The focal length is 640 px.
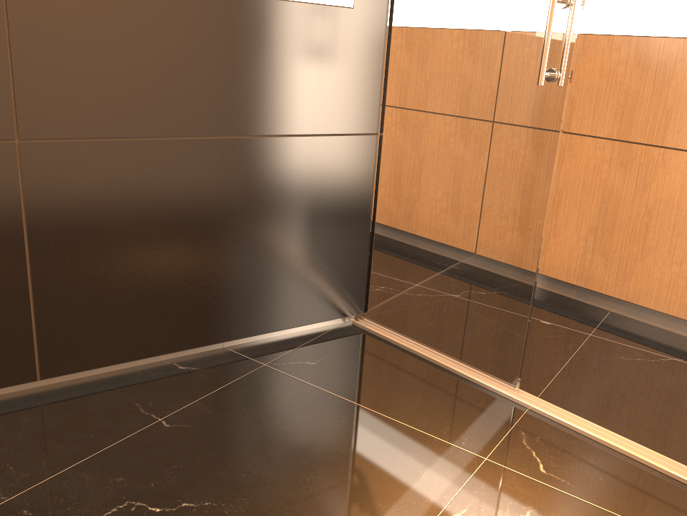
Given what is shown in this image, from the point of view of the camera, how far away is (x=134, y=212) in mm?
2367

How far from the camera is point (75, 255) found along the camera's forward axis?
2.30 meters

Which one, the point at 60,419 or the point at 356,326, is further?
the point at 356,326

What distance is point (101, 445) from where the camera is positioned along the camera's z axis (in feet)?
6.89

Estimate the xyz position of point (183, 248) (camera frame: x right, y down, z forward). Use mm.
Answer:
(-629, -37, 2518)

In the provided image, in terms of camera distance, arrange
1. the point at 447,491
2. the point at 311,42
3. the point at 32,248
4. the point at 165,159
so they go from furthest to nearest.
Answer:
the point at 311,42
the point at 165,159
the point at 32,248
the point at 447,491

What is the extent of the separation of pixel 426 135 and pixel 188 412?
145 cm

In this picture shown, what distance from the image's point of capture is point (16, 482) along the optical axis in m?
1.91

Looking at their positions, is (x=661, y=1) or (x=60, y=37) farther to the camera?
(x=661, y=1)

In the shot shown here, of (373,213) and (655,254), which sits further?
(655,254)

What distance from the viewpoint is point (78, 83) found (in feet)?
6.99

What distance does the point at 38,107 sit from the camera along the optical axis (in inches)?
82.2

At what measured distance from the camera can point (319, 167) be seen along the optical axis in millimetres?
2753

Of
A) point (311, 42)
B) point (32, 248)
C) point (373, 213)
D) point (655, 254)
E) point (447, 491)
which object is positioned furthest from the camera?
point (655, 254)

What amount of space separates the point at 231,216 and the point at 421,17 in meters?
1.12

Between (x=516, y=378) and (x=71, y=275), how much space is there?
1749 mm

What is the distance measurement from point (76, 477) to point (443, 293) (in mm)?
1570

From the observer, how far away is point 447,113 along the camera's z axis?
8.46ft

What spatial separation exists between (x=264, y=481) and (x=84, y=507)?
517 millimetres

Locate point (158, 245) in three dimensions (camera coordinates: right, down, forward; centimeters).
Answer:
(-71, -5, 246)

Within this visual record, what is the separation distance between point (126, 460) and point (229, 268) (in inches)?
35.0

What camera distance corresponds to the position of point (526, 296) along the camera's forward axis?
246 cm

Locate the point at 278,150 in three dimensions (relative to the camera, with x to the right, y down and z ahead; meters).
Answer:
(-0.27, -0.44, 2.62)
